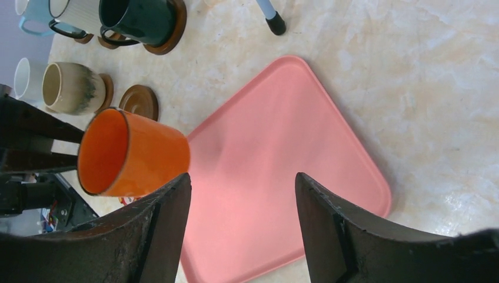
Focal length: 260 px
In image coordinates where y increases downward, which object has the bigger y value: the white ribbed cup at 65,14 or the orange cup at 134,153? the orange cup
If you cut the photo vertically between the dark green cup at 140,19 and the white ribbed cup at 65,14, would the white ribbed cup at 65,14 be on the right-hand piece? no
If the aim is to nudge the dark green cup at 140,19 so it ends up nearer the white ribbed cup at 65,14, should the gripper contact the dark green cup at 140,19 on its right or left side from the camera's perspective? right
